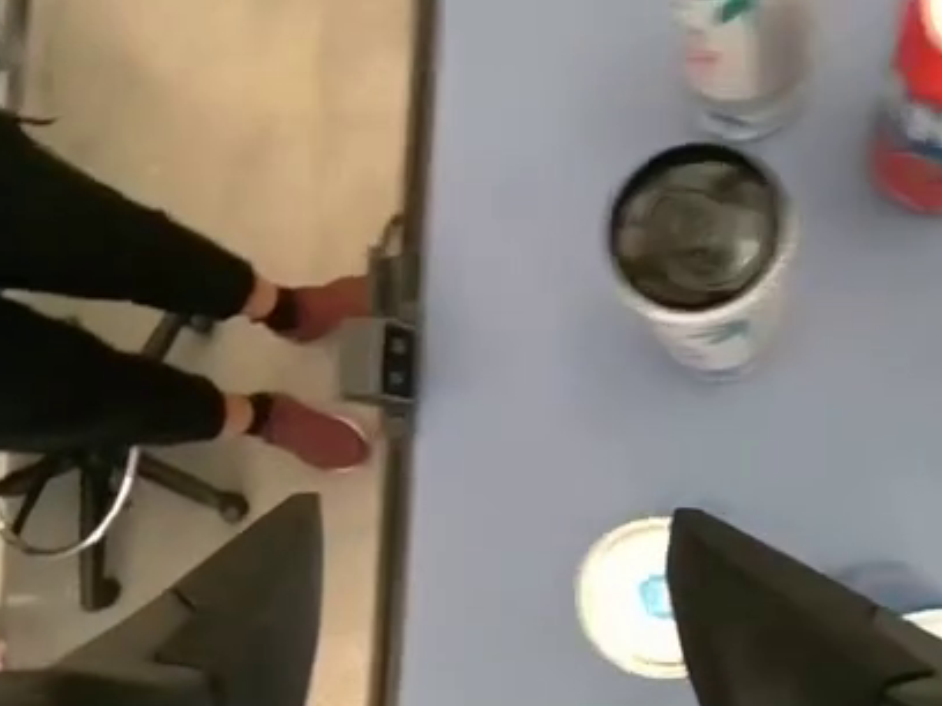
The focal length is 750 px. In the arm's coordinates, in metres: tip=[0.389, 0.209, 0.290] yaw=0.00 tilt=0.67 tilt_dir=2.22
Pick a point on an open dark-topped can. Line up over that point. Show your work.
Open dark-topped can: pixel (700, 241)
Where the gripper would land: (713, 541)
Error right in the image: about 0.017 m
Error up in the image: about 0.093 m
Image right, in the arm's axes = (cos(yaw), sin(yaw)) = (cos(0.00), sin(0.00)) = (1.000, 0.000)
Image up, in the arm's axes = (-sin(yaw), cos(yaw)) = (0.000, 1.000)
Move = error right * image right + error up * image up = 0.017 * (1.000, 0.000) + 0.093 * (0.000, 1.000) = (0.017, 0.093) m
New position = tip + move = (0.389, 0.209) + (0.017, 0.093) = (0.406, 0.302) m
Length of the move = sqrt(0.017^2 + 0.093^2) = 0.095 m
Already lined up (within 0.02 m)? 0.095 >= 0.02, so no
